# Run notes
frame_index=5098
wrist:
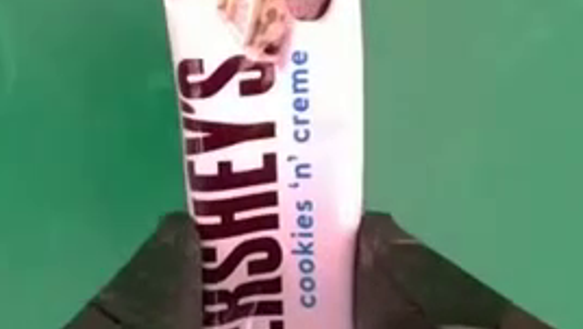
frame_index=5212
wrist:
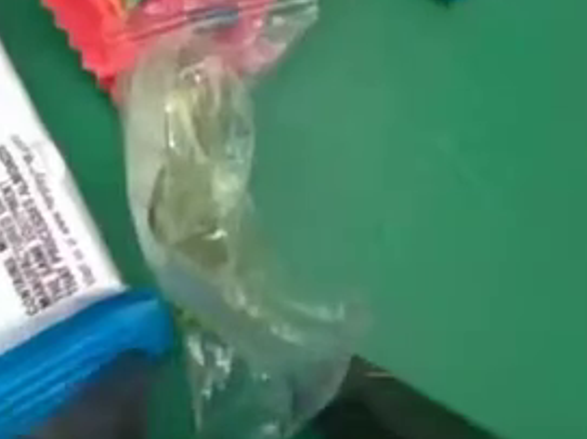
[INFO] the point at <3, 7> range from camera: 12.7 cm
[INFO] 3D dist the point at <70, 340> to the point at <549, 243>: 8.5 cm
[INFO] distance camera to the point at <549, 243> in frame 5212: 13.4 cm
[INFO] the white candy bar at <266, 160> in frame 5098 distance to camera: 9.6 cm
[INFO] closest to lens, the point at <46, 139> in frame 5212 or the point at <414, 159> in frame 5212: the point at <46, 139> in frame 5212
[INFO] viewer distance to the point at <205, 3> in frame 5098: 9.2 cm
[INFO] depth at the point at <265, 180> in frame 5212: 12.7 cm
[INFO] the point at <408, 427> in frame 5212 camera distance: 7.8 cm
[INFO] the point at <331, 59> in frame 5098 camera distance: 9.4 cm
